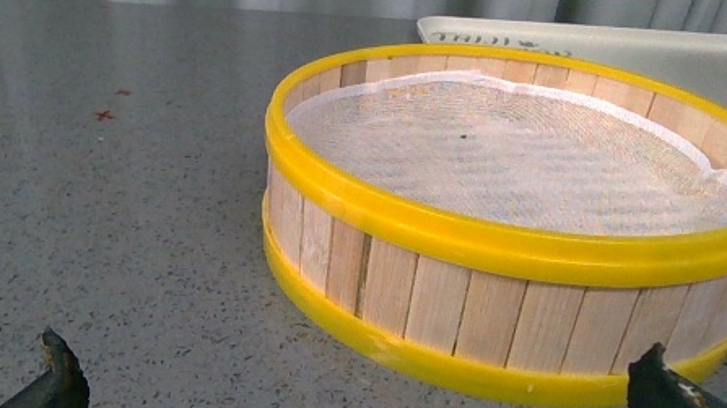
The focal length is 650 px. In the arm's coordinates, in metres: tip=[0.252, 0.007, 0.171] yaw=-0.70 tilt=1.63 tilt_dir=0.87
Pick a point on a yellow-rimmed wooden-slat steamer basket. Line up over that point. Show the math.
Yellow-rimmed wooden-slat steamer basket: at (491, 309)
Spot straight below the gripper: below the picture
Offset right in the picture ≈ 0.056 m
Offset up in the picture ≈ 0.094 m
Picture right, in the arm's axes = (cos(yaw), sin(yaw)) = (cos(-0.70), sin(-0.70)) = (0.765, -0.644)
Picture up, in the arm's axes = (-sin(yaw), cos(yaw)) = (0.644, 0.765)
Move = offset right × picture right + offset up × picture up = 0.056 × (0.765, -0.644) + 0.094 × (0.644, 0.765) = (0.103, 0.036) m
Target = tip + move = (0.252, 0.007) + (0.103, 0.036) = (0.355, 0.043) m
Length of the move = √(0.103² + 0.036²) = 0.109 m
Already lined up (within 0.02 m)? 0.109 ≥ 0.02, so no
